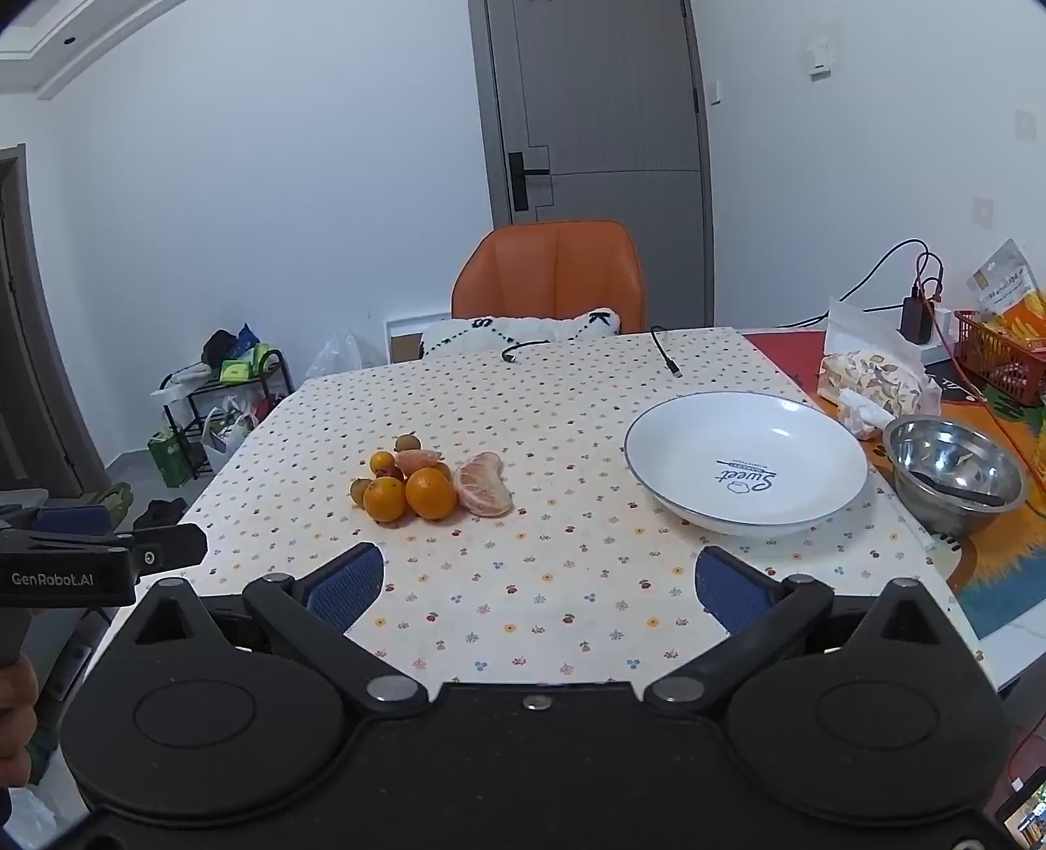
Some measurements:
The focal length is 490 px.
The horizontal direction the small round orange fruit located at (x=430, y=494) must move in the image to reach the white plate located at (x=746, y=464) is right.
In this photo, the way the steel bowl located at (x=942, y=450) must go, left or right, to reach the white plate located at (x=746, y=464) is left.
